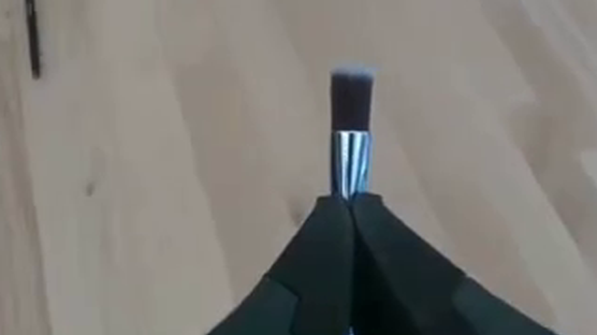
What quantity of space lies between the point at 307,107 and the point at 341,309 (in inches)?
13.91

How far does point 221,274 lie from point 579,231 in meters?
0.25

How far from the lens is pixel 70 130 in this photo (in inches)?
14.29

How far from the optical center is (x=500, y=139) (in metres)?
0.45

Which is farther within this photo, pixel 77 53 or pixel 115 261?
pixel 77 53

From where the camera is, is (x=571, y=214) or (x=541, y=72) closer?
(x=571, y=214)

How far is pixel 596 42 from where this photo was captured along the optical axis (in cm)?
53.1

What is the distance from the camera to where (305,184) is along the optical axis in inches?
15.14

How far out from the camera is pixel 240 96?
40.5cm

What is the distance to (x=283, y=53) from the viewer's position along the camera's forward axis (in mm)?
434

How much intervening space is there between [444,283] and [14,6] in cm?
40.5

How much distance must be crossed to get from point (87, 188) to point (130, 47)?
10.8cm

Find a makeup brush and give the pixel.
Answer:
(350, 133)

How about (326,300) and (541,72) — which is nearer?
(326,300)

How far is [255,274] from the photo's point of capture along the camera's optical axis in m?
0.35

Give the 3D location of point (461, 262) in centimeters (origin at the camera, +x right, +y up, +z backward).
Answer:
(10.1, -5.9, -38.3)

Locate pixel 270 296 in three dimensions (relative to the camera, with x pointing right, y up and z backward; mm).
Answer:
(-3, -14, -68)

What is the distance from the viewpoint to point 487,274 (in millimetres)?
384
